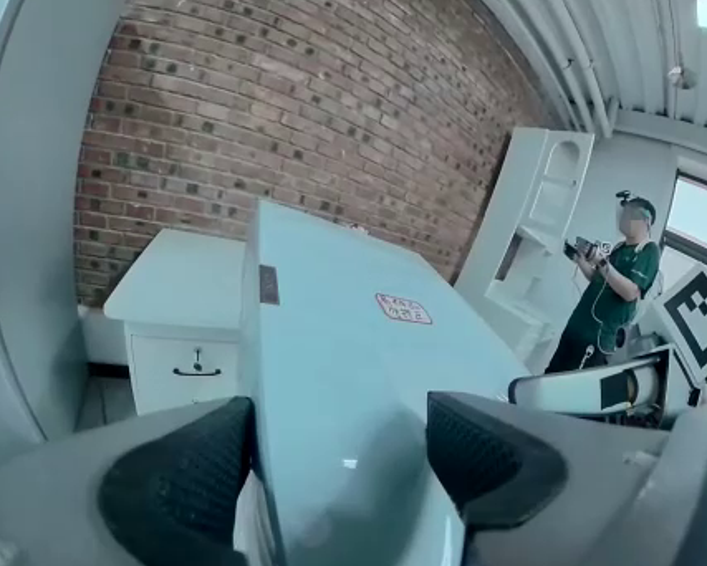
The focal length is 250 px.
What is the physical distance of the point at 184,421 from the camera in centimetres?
5.5

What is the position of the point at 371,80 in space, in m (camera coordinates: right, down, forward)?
(0.093, -0.876, 0.905)

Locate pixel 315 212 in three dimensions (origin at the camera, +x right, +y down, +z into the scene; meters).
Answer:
(-0.165, -0.310, 1.063)

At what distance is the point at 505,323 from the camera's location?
1.389 m

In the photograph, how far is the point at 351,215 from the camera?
1.159 meters

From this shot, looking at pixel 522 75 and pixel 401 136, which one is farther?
pixel 522 75

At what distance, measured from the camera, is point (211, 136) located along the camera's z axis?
728 millimetres

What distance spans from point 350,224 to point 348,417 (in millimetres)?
1133

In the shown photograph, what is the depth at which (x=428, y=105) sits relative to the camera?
1.084 m

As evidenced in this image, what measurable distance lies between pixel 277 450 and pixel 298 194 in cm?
103.5

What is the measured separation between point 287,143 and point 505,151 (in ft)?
5.024

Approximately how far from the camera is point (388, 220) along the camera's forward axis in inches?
50.19

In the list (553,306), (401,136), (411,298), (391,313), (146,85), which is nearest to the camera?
(391,313)

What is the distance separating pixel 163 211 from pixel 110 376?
2.682 ft

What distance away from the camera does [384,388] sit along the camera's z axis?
10.6 centimetres

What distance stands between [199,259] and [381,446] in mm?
749

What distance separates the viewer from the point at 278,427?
2.92 inches

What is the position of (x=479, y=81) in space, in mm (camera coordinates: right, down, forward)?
(763, -1177, 1162)

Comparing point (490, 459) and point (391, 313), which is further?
point (391, 313)

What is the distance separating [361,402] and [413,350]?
0.143ft

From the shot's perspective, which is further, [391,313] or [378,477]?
[391,313]

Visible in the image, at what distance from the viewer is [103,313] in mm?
733

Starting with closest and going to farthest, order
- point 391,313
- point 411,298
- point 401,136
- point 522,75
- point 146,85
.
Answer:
point 391,313 < point 411,298 < point 146,85 < point 401,136 < point 522,75
